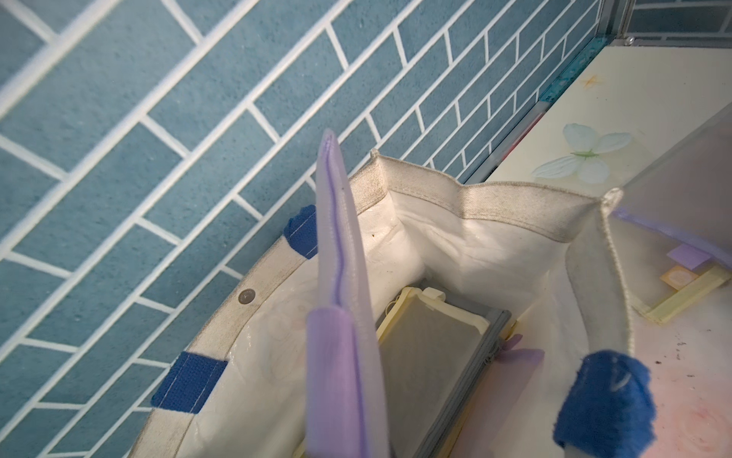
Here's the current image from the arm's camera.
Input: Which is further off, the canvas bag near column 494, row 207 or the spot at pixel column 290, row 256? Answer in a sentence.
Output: Comparing how far the canvas bag near column 494, row 207 and the spot at pixel column 290, row 256 are from the camera, the farther is the spot at pixel column 290, row 256.
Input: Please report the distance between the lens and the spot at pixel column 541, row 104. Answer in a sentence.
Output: The camera is separated from the spot at pixel column 541, row 104 by 44.6 cm.
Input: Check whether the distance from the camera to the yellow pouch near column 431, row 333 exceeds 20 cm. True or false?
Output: True.
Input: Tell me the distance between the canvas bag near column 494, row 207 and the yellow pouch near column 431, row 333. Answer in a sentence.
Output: The distance from the canvas bag near column 494, row 207 to the yellow pouch near column 431, row 333 is 15.4 cm.
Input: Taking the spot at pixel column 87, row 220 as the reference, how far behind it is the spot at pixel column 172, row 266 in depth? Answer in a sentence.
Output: Relative to the camera, the spot at pixel column 172, row 266 is deeper than the spot at pixel column 87, row 220 by 4.8 cm.
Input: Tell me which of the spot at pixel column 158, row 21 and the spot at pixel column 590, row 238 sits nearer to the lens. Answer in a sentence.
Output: Of the spot at pixel column 158, row 21 and the spot at pixel column 590, row 238, the one in front from the camera's view is the spot at pixel column 590, row 238.
